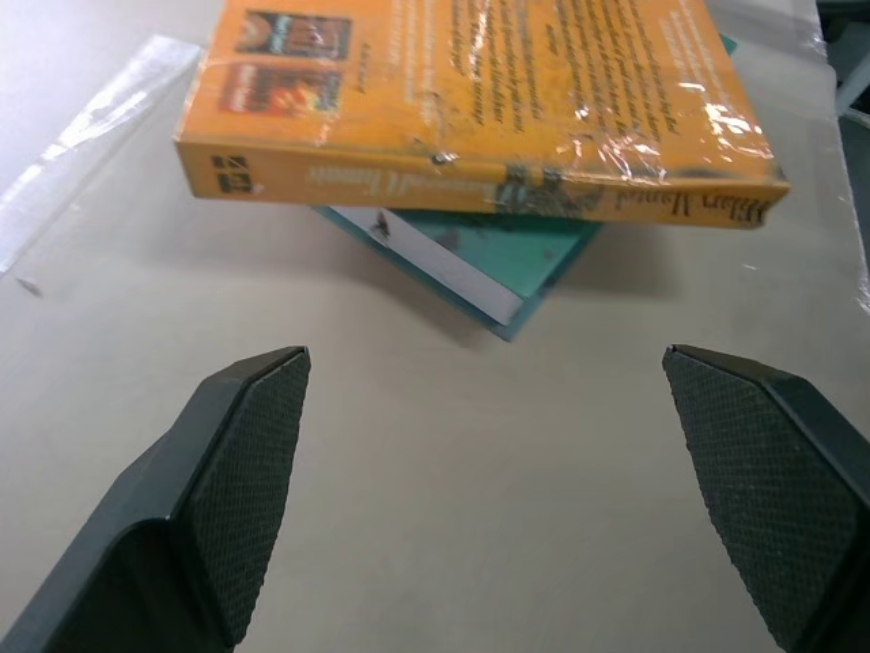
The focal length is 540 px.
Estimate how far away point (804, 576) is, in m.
0.064
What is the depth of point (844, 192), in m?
0.285
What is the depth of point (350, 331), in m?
0.207
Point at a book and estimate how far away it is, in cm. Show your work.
Pixel: (587, 109)
Edges: (195, 85), (754, 115)
Size in the image = √((754 - 195)² + (115 - 85)²) = 560 px
Actual size ≈ 21.9 cm
Distance = focal length × actual size / size in the image = 540 × 21.9 / 560 = 21.1 cm
